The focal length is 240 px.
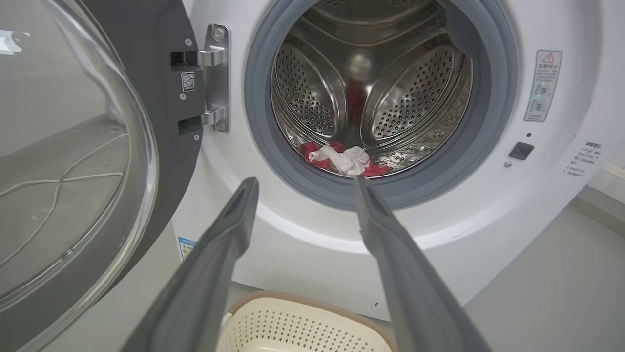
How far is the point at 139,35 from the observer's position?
0.682 feet

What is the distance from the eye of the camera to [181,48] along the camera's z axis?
245 millimetres

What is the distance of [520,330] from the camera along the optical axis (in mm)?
593

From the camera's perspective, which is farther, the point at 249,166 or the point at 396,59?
the point at 396,59

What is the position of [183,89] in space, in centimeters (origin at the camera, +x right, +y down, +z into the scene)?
(-14.0, -9.0, 26.7)

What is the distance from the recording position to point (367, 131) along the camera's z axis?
735 millimetres

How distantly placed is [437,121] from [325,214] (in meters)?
0.469

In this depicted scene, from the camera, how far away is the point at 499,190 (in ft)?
1.116

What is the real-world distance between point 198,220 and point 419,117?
0.633 m

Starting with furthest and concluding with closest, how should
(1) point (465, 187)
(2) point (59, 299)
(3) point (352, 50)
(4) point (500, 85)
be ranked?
(3) point (352, 50) → (1) point (465, 187) → (4) point (500, 85) → (2) point (59, 299)

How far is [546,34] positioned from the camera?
0.238 meters

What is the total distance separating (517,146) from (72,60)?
0.468 m

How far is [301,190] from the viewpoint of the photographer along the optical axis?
0.403m

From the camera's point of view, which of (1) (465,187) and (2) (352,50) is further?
(2) (352,50)

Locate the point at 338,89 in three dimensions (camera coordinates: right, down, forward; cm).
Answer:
(8.0, -22.7, 67.8)

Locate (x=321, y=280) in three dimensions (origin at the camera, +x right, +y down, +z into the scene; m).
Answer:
(0.023, 0.224, 0.492)

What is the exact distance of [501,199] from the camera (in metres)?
0.343

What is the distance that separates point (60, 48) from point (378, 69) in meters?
0.627

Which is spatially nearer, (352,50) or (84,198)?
(84,198)

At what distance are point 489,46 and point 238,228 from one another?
0.318 meters

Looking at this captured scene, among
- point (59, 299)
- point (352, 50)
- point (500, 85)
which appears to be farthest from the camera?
point (352, 50)

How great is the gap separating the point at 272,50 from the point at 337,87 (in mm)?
405

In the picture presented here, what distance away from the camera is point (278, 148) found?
37.4 centimetres
